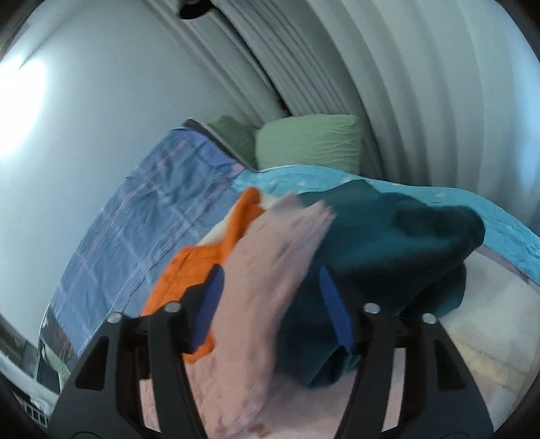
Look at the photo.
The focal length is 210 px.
distance from camera to pixel (259, 147)? Roughly is fine. 0.98 m
distance from camera to pixel (280, 83)? Roughly is fine. 0.80 m
distance from camera to pixel (293, 114)? Roughly is fine. 0.93 m
distance from camera to pixel (136, 175)? Roughly is fine. 0.90 m
distance from camera to pixel (176, 92)? Roughly is fine. 1.06 m
distance from camera to pixel (104, 214)? Roughly is fine. 0.84 m
Find the distance between pixel (259, 147) and pixel (176, 92). Roughly is fine. 0.71 m
What is the distance between the camera and pixel (265, 82)? Roughly is fine. 0.88 m
